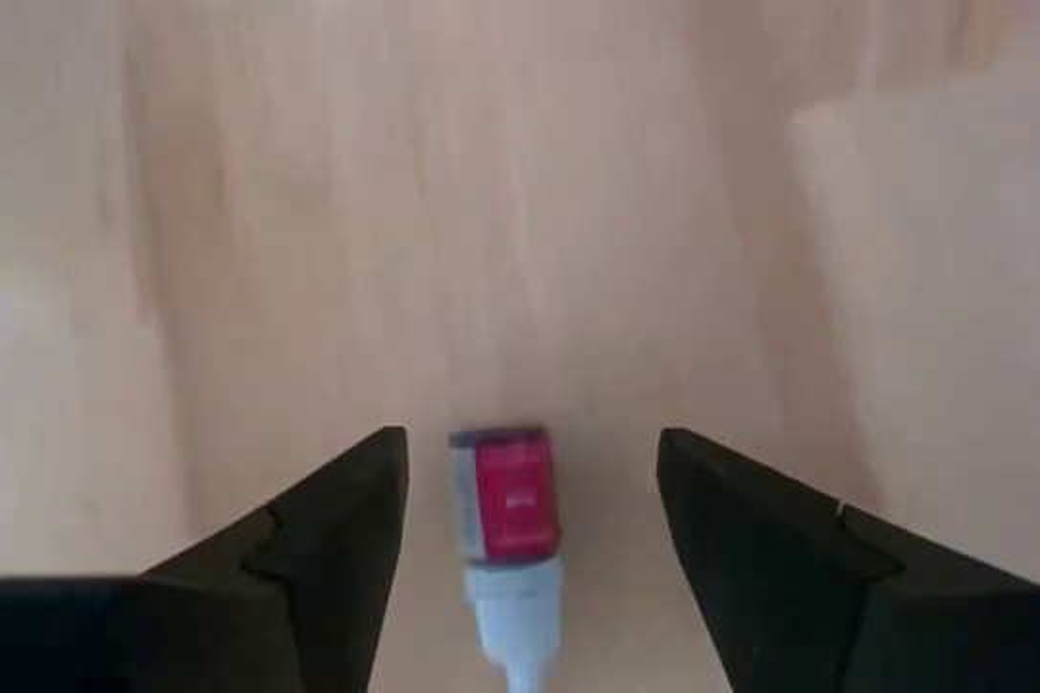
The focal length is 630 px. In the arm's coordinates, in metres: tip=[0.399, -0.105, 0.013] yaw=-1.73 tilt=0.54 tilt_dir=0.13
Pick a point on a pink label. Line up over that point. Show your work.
Pink label: pixel (505, 511)
Spot straight below the gripper: (541, 460)
Gap right in the image: about -0.007 m
Gap up in the image: about -0.009 m
Image right, in the arm's axes = (cos(yaw), sin(yaw)) = (cos(-1.73), sin(-1.73)) = (-0.159, -0.987)
Image up, in the arm's axes = (-sin(yaw), cos(yaw)) = (0.987, -0.159)
Move = gap right * image right + gap up * image up = -0.007 * (-0.159, -0.987) + (-0.009) * (0.987, -0.159) = (-0.008, 0.008) m
New position = tip + move = (0.399, -0.105) + (-0.008, 0.008) = (0.391, -0.097) m
Distance to move = sqrt((-0.008)^2 + 0.008^2) = 0.011 m
Lined up before the move (within 0.02 m)? 0.011 < 0.02, so yes
